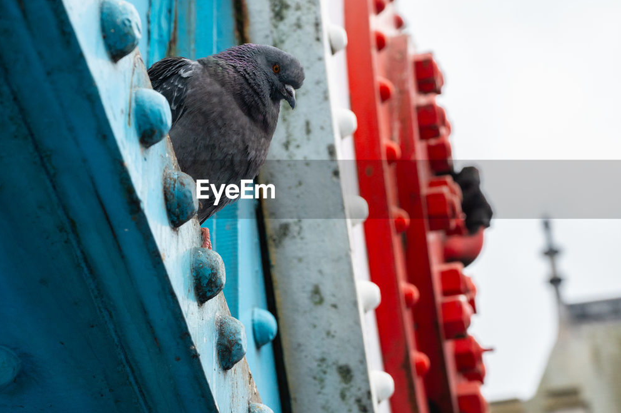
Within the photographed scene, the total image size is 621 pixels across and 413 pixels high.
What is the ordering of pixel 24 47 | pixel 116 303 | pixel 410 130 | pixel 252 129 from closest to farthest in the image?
pixel 24 47
pixel 116 303
pixel 252 129
pixel 410 130

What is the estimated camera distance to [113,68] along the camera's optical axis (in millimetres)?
1347

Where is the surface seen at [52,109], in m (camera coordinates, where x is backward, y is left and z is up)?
(-1.27, 0.39, 0.15)

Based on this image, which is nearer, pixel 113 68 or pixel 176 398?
pixel 113 68

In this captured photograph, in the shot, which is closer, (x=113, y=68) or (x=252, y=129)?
(x=113, y=68)

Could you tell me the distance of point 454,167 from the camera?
441cm

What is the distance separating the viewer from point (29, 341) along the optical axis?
153 centimetres

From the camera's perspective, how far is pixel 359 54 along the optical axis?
349 cm

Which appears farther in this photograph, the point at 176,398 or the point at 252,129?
the point at 252,129

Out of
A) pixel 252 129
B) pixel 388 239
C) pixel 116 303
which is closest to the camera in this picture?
pixel 116 303

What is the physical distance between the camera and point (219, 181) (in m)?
2.52

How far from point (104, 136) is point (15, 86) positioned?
0.49 feet

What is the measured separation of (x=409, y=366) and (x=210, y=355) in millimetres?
1758

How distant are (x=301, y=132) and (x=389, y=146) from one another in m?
0.83

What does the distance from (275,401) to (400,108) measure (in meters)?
1.76

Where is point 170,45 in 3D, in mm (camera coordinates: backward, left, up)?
(-2832, 470, 539)

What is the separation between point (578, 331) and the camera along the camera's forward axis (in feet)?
99.8

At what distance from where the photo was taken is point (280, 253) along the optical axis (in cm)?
265

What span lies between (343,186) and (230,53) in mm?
555

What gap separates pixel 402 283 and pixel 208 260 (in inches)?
71.5

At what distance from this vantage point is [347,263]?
103 inches

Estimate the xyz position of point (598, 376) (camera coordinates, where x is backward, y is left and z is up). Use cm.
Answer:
(-2852, -957, -565)

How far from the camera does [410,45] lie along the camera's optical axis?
4215mm
